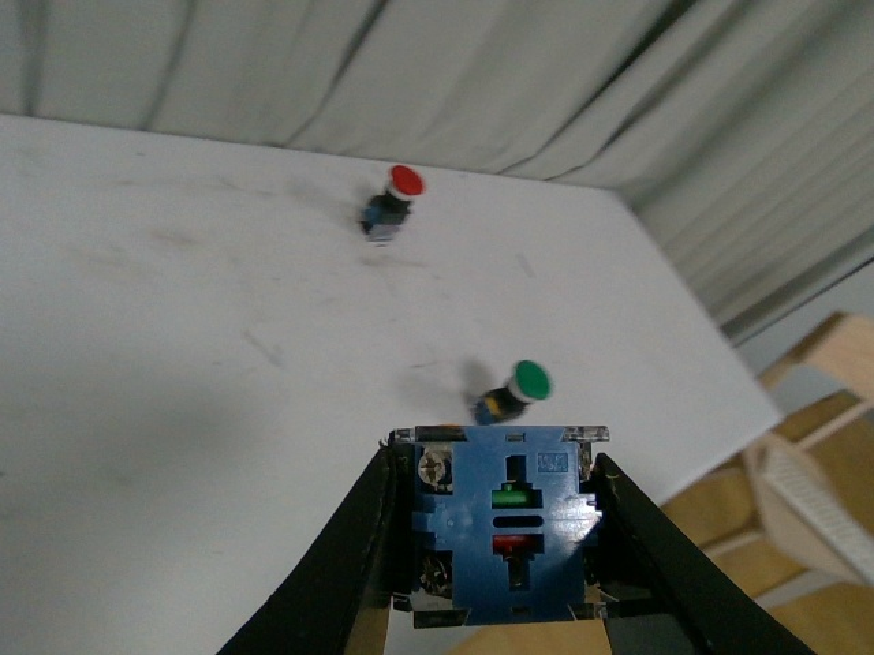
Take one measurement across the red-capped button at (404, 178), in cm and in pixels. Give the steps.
Real size ≈ 3.6 cm
Edge pixels: (393, 167), (420, 194)
Apparent size = √((420 − 393)² + (194 − 167)²) = 38 px
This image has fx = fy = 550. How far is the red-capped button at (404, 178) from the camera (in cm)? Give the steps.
Distance from the camera = focal length × real size ÷ apparent size = 550 × 3.6 ÷ 38 = 52.1 cm
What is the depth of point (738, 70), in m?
0.725
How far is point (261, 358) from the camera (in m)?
0.415
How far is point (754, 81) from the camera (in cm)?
76.3
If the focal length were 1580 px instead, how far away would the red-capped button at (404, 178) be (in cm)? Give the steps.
Distance from the camera = focal length × real size ÷ apparent size = 1580 × 3.6 ÷ 38 = 149.7 cm
